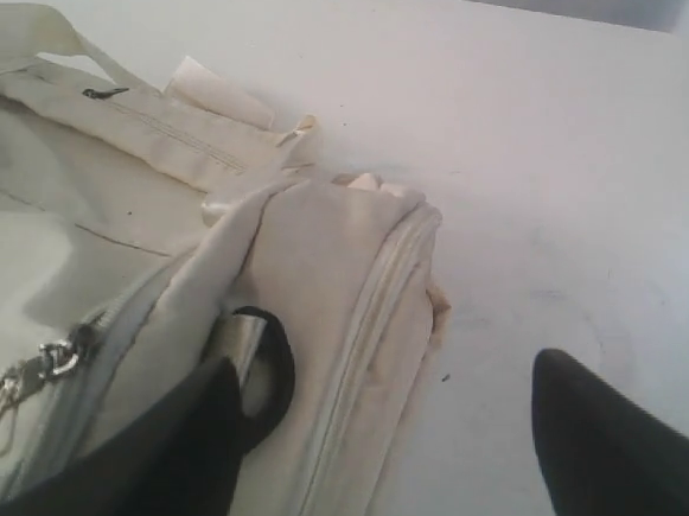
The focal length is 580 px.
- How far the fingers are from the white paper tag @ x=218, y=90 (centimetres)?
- about 42.9 centimetres
